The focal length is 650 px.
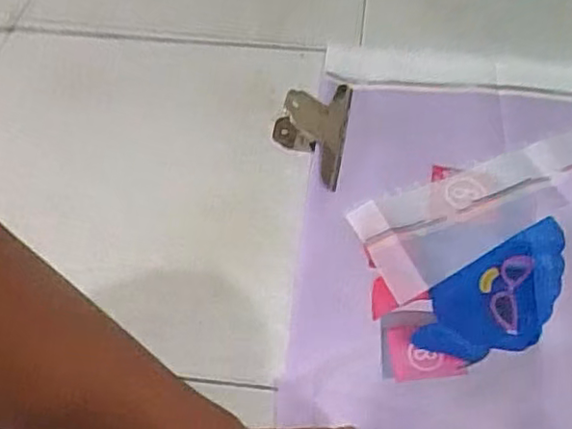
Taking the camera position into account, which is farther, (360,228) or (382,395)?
(360,228)

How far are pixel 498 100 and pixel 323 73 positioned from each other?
17.9 centimetres

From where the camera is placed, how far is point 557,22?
73.3 centimetres

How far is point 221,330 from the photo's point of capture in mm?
489

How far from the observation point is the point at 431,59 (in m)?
0.665

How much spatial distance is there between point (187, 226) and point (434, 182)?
0.731ft

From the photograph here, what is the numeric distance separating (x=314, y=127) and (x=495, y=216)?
0.618ft

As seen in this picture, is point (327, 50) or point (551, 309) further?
point (327, 50)

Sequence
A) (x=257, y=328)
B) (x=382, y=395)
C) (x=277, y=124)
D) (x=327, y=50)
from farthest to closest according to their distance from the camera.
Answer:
(x=327, y=50) → (x=277, y=124) → (x=257, y=328) → (x=382, y=395)

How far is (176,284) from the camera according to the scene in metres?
0.522

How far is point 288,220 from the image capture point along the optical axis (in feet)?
1.858

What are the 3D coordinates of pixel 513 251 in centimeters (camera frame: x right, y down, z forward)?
(17.6, 2.9, 49.8)

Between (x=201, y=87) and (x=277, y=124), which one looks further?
(x=201, y=87)

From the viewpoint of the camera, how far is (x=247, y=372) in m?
0.470

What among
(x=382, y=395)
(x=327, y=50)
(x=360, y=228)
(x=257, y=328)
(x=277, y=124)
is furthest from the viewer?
(x=327, y=50)

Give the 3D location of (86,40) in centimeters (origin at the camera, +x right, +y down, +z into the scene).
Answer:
(-22.9, -19.9, 74.2)

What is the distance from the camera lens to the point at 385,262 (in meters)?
0.518

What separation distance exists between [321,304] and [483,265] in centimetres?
12.8

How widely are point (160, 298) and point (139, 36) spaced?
1.163 feet

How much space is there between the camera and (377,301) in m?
0.488

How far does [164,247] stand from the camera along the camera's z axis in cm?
54.3

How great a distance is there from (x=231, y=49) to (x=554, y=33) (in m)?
0.364

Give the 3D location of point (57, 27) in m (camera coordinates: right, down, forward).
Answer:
(-0.266, -0.217, 0.751)
